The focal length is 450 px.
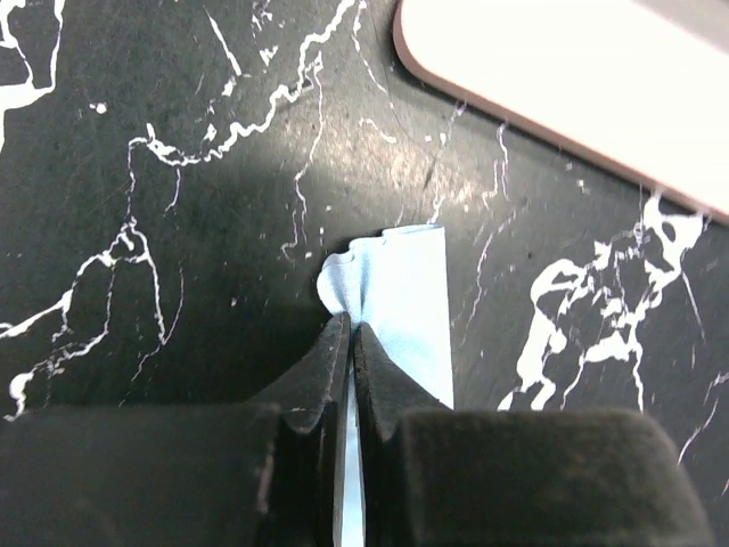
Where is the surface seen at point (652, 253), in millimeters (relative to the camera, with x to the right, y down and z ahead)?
(113, -9, 169)

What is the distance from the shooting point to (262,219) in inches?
5.70

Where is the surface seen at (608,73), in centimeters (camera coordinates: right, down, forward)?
(8.6, -6.9, 15.0)

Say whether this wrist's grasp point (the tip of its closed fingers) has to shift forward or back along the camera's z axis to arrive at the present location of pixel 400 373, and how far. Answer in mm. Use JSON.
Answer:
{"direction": "back", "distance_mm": 51}

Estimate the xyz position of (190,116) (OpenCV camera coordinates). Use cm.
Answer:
(-5.0, -4.9, 13.5)

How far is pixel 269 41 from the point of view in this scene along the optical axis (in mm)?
135

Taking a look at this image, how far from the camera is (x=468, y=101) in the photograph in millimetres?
144

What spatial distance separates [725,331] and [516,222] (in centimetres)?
10.6

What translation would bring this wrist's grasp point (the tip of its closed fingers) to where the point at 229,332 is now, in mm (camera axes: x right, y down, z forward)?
(-41, 0, 1)

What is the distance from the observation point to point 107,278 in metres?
0.141

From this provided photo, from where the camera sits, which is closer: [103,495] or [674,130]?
[103,495]

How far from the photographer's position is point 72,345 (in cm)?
14.3

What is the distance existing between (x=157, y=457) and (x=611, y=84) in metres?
0.176

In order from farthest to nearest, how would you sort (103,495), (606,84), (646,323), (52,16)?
(646,323)
(606,84)
(52,16)
(103,495)

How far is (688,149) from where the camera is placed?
0.160 metres

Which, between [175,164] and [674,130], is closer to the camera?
[175,164]

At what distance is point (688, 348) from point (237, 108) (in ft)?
0.642

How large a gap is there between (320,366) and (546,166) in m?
0.109

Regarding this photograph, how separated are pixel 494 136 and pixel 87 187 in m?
0.132

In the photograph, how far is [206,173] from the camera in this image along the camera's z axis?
13.9 cm

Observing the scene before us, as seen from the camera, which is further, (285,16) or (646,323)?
(646,323)

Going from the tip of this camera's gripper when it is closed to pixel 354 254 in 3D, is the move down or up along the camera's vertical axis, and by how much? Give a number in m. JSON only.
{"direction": "up", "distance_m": 0.026}

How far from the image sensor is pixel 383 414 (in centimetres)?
7.4

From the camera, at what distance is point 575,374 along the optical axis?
17.5cm

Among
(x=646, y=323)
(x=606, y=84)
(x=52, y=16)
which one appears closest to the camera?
(x=52, y=16)

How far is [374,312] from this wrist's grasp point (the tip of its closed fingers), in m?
0.011

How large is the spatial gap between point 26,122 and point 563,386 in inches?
8.03
